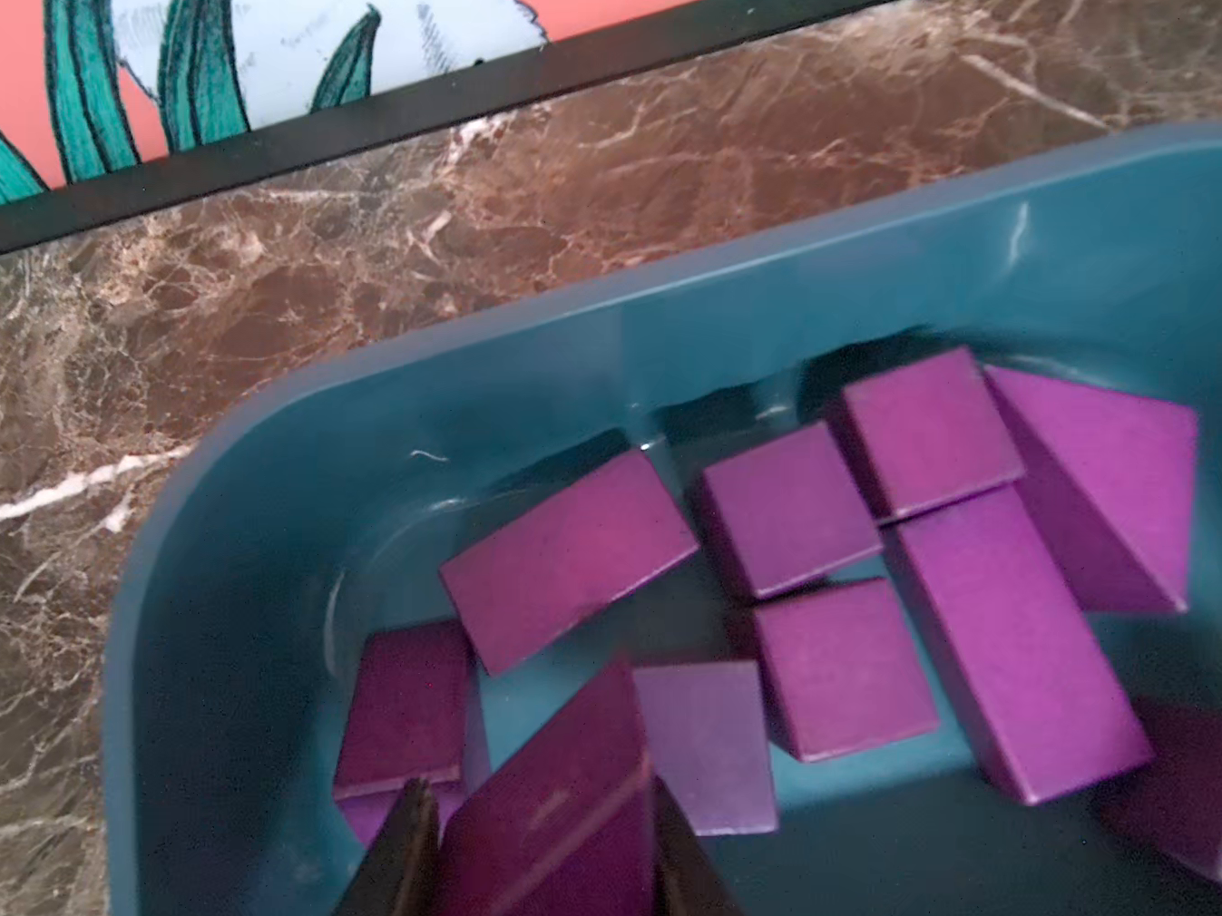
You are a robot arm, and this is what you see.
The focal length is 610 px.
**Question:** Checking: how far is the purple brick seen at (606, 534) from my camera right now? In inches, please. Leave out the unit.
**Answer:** 5.9

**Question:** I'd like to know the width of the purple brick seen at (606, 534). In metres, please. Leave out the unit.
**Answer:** 0.028

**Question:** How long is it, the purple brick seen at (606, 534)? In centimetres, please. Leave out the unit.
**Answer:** 5.8

